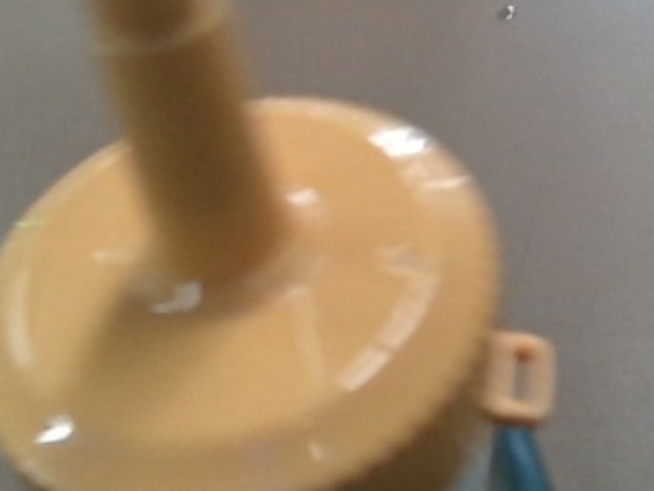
Q: Range to the orange nozzle cap near x=233, y=343?
A. 6.2 centimetres B. 19.4 centimetres C. 13.3 centimetres D. 9.1 centimetres
A: D
Q: Can you tell if point x=498, y=371 is closer to the camera than point x=403, y=318?
A. Yes B. No
A: B
Q: In terms of distance from the camera, does point x=113, y=178 exceed point x=504, y=267?
A. No B. Yes
A: A
Q: What is the distance between the camera and point x=17, y=358?
A. 4.6 centimetres B. 13.0 centimetres C. 6.5 centimetres D. 9.2 centimetres
A: D
Q: How far back from the lens is point x=128, y=176?
A. 17.7 centimetres B. 2.9 centimetres C. 9.6 centimetres D. 5.2 centimetres
A: C
Q: what's the real distance point x=504, y=267 to the orange nozzle cap near x=233, y=343
A. 4.4 centimetres B. 9.2 centimetres C. 19.2 centimetres
A: C
Q: What's the range from the camera to point x=420, y=477?
A. 9.1 centimetres B. 6.5 centimetres
A: A
